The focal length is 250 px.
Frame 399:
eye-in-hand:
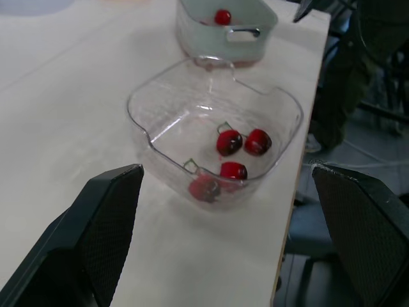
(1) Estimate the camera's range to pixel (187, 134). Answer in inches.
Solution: 12.5in
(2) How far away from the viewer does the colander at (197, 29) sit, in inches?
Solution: 14.3in
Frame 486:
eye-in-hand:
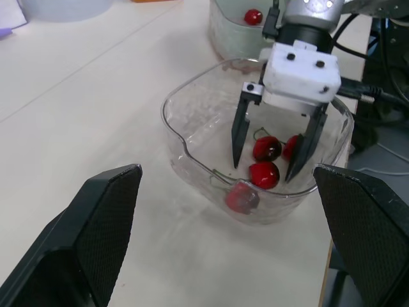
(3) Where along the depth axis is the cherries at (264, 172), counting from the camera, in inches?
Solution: 9.7in
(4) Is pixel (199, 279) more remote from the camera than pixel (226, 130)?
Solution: No
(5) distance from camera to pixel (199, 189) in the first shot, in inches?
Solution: 9.9in
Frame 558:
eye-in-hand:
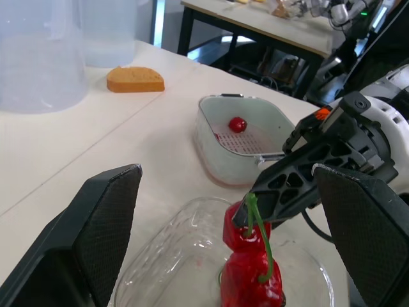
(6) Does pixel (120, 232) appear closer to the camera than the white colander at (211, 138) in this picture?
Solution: Yes
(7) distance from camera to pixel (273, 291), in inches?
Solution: 4.4in
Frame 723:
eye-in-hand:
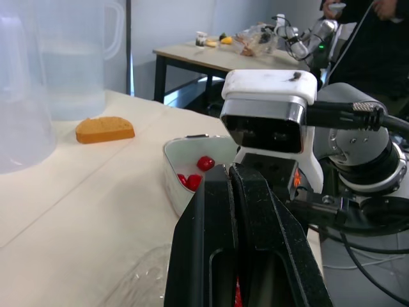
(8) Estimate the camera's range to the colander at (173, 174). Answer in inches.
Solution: 14.0in
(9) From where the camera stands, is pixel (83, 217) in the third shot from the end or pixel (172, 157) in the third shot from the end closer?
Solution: Pixel (83, 217) in the third shot from the end
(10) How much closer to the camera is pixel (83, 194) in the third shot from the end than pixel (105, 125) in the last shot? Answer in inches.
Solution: 18.6in
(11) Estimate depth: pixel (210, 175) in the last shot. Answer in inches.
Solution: 3.1in
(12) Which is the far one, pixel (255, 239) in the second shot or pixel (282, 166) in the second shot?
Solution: Pixel (282, 166) in the second shot
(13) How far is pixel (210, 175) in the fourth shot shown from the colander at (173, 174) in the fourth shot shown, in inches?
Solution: 11.1in
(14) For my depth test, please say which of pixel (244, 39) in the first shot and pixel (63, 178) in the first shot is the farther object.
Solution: Pixel (244, 39) in the first shot
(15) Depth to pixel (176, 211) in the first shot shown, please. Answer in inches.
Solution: 9.9in
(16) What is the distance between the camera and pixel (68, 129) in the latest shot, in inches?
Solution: 21.6in
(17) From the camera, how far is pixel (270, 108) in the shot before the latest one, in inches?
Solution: 17.7in
